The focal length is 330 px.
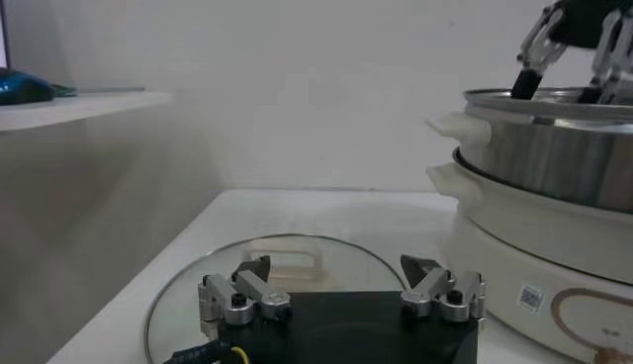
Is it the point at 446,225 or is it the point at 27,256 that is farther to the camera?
the point at 27,256

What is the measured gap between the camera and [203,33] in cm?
62.4

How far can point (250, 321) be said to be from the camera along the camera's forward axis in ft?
0.51

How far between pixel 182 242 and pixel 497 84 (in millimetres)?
628

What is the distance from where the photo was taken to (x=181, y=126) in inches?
27.00

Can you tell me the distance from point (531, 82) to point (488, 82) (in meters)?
0.31

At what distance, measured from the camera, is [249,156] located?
699mm

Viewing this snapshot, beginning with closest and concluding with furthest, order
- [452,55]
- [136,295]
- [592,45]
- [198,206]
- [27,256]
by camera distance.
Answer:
[592,45], [136,295], [452,55], [198,206], [27,256]

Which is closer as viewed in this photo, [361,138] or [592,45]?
[592,45]

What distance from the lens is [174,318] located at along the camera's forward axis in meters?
0.34

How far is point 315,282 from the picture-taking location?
1.150ft

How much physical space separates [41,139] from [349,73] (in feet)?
2.23

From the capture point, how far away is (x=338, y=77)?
63.4 centimetres

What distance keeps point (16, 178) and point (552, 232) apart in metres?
1.00

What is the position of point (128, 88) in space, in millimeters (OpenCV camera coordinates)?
(-388, -203, 666)

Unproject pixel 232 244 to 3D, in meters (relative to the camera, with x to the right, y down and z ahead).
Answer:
(-0.125, 0.086, 0.487)

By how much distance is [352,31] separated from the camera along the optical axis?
23.78 inches

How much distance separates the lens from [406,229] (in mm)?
530

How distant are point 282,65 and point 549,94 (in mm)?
443

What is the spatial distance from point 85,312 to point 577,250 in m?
1.06

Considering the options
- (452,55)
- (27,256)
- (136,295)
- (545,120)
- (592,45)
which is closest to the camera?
(545,120)

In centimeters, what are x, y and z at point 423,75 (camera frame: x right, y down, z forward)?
(20.5, -21.3, 62.0)
